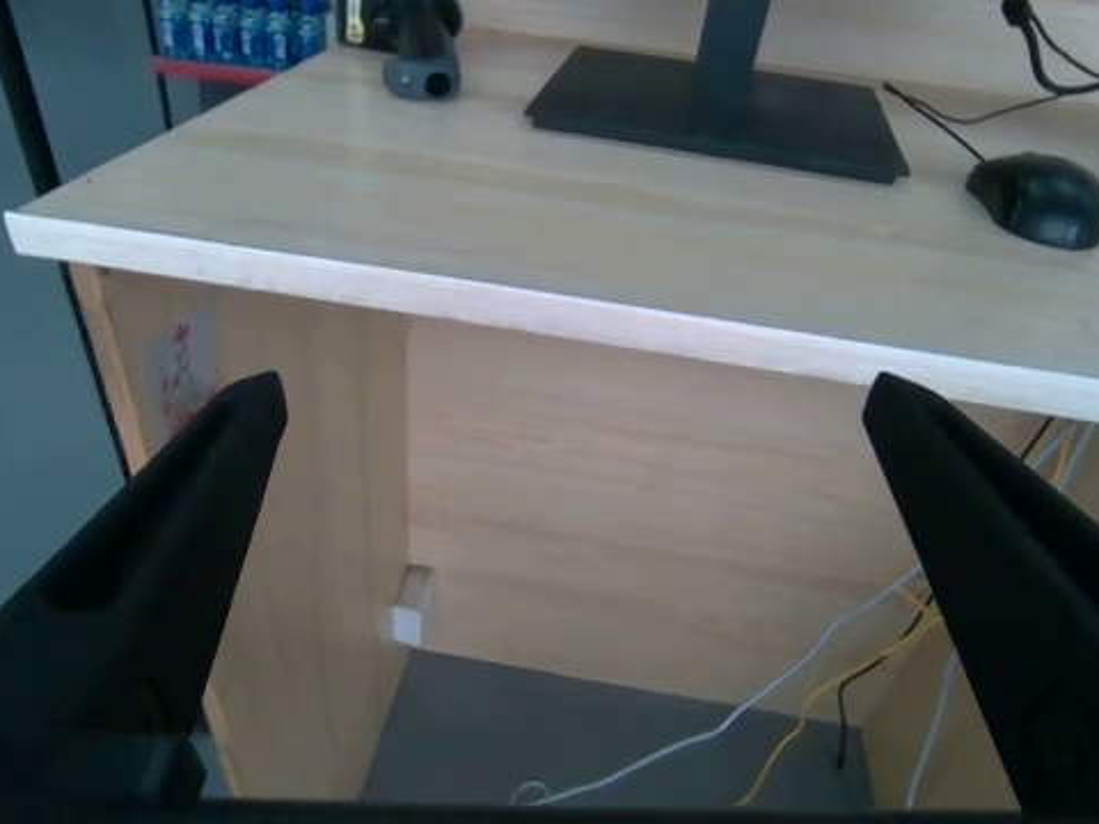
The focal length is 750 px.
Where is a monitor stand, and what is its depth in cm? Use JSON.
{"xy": [706, 106], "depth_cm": 46.3}
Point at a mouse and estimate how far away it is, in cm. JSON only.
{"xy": [1042, 195], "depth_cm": 36.9}
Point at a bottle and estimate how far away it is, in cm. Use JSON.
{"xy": [202, 49], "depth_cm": 144.4}
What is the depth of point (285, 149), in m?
0.379
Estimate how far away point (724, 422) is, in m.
0.826
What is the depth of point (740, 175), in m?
0.405
